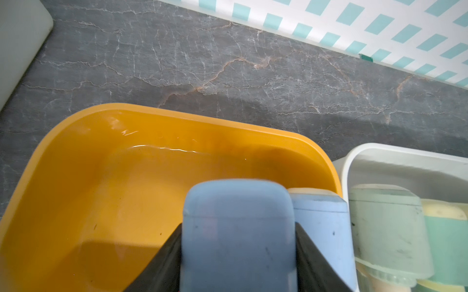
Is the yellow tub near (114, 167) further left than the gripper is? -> Yes.
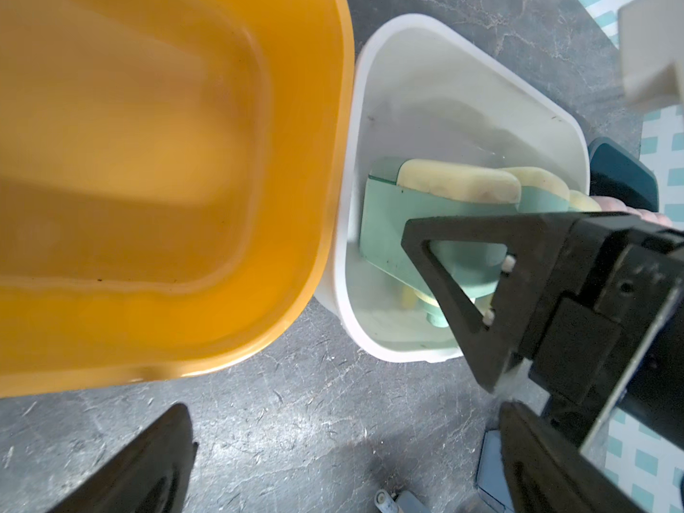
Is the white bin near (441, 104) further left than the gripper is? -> No.
